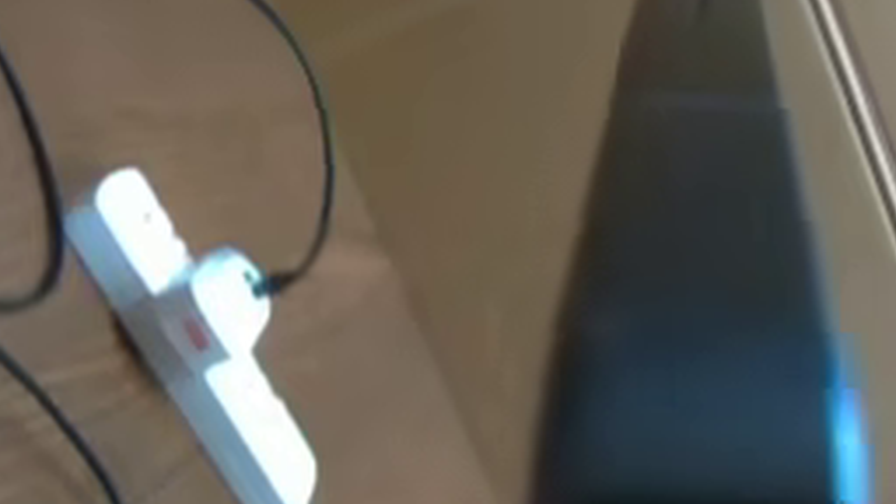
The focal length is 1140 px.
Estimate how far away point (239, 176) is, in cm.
79.0
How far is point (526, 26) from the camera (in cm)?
99.5
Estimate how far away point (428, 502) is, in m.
0.904
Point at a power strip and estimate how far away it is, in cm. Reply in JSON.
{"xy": [190, 309], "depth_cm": 56.7}
